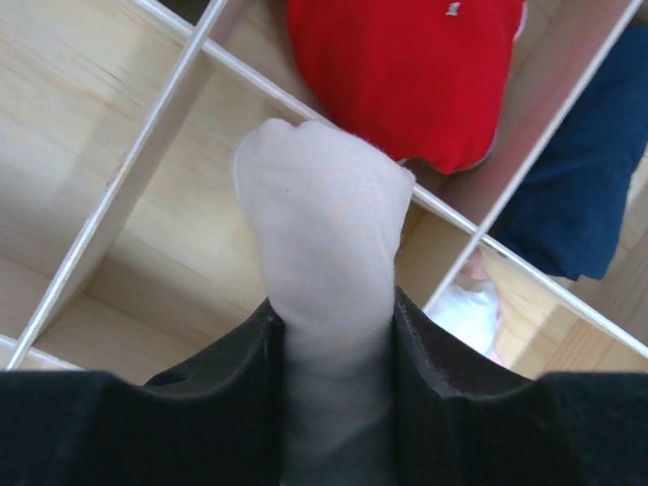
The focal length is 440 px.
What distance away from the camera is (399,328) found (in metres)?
0.11

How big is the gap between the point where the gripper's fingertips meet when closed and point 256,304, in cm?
6.0

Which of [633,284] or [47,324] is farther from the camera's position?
[633,284]

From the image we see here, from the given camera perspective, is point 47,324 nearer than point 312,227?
No

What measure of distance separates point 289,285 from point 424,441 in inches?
2.04

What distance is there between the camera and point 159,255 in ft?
0.61

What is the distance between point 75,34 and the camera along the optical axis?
0.16 m

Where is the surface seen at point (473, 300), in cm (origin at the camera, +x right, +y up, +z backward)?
(5.6, -2.1, -16.2)

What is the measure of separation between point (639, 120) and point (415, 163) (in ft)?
0.28

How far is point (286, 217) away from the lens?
0.11 metres

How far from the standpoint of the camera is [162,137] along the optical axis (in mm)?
152

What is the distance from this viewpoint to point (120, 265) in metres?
0.18

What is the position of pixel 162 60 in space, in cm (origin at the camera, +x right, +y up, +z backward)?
(-6.1, 6.9, -16.9)

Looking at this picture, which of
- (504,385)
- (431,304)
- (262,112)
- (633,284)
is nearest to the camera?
(504,385)

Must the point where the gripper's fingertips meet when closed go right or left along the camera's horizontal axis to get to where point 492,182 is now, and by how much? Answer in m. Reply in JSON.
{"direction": "right", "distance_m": 0.057}

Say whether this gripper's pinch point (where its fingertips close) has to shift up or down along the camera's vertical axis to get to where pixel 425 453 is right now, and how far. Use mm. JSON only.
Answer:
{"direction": "down", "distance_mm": 19}

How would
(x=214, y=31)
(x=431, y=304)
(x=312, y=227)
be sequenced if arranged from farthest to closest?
(x=431, y=304), (x=214, y=31), (x=312, y=227)

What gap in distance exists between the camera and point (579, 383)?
0.03 meters

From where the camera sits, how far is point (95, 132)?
171mm

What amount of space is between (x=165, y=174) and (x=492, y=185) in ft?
0.41

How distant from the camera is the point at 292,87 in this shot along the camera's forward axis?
0.17 meters

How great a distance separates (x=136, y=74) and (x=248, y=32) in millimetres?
45

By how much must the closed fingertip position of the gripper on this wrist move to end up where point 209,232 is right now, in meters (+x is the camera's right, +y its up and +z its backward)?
(-0.053, 0.022, -0.038)

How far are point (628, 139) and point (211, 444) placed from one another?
6.89 inches

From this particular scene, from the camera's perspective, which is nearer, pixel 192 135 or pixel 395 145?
pixel 395 145

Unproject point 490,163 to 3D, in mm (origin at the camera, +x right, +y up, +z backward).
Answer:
(64, 31, -167)

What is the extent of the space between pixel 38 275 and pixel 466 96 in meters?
0.17
